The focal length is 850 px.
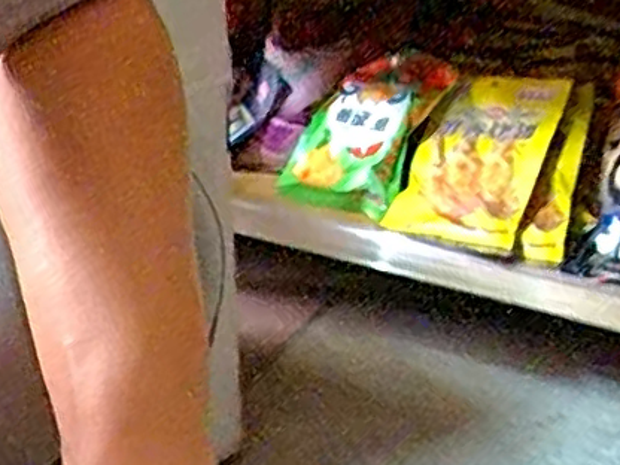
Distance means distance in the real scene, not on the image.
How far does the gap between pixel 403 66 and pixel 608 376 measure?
396 millimetres

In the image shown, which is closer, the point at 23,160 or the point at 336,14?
the point at 23,160

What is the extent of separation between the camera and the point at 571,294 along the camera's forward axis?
838 millimetres

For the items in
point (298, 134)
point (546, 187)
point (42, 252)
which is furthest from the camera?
point (298, 134)

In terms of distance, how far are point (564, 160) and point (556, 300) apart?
0.14m

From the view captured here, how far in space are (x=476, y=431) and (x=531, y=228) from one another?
21.0cm

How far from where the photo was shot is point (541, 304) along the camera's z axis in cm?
86.5

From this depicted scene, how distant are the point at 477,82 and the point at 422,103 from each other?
7.2 cm

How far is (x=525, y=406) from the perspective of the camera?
33.93 inches

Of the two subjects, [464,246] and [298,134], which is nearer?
[464,246]

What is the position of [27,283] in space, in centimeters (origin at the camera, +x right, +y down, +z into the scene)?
(-9.2, 1.7, 27.7)

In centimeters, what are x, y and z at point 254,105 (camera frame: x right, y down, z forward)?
(-7.1, -16.3, 109.0)

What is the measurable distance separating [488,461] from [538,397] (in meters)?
0.10

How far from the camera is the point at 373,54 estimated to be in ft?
3.31

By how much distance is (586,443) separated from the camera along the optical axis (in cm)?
82.0

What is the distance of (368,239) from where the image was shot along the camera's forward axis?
987 mm

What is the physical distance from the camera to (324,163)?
3.182ft

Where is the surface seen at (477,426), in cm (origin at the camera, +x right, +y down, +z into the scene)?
(16.8, 19.5, 86.1)

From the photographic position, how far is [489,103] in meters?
0.95

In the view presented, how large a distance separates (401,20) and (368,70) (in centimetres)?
7.8

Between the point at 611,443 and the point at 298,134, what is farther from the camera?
the point at 298,134

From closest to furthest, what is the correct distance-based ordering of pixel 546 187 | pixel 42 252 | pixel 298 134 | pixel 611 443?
pixel 42 252
pixel 611 443
pixel 546 187
pixel 298 134

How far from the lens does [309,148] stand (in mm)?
996
